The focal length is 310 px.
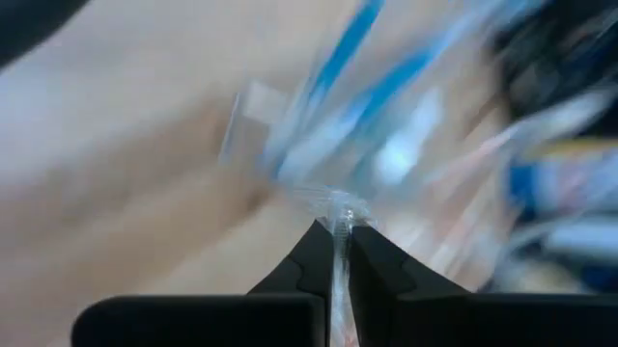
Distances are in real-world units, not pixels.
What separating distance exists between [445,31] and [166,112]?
0.400 m

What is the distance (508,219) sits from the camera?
0.574 metres

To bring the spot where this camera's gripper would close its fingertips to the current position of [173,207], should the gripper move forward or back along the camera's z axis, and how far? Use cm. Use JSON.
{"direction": "forward", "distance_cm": 7.0}

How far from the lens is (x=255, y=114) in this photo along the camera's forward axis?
219mm

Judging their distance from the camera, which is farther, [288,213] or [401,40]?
[401,40]

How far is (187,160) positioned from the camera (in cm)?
18.6

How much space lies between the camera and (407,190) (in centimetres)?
34.5

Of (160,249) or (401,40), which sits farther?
(401,40)

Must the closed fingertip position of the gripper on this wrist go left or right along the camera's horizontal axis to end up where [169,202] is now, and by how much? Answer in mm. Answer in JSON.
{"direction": "left", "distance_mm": 91}

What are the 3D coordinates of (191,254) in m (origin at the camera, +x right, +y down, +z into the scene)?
(-0.071, 0.047, 0.185)

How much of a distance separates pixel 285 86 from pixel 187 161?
9.5 centimetres

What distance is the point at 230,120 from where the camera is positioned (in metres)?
0.205

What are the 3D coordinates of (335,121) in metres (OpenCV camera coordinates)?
(0.021, -0.047, 0.272)

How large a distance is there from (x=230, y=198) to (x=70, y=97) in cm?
9.9

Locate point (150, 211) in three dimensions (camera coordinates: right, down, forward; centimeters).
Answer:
(-8.8, 1.9, 17.1)

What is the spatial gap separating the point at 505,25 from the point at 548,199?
0.303 meters

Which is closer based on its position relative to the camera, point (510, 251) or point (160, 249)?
point (160, 249)

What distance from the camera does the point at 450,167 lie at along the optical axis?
0.420m

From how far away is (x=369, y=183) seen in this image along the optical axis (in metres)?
0.301

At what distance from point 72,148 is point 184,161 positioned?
5.4 cm

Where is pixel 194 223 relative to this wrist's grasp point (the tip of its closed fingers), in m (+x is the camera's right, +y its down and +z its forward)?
(-0.080, 0.009, 0.078)

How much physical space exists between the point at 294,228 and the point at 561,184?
0.453m

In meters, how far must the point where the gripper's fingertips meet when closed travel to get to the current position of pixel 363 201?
0.189

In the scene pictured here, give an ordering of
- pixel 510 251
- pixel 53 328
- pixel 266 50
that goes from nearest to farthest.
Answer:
pixel 53 328 < pixel 266 50 < pixel 510 251

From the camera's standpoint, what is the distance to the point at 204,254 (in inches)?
7.49

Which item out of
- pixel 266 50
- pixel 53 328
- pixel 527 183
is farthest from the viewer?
pixel 527 183

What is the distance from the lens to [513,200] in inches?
21.07
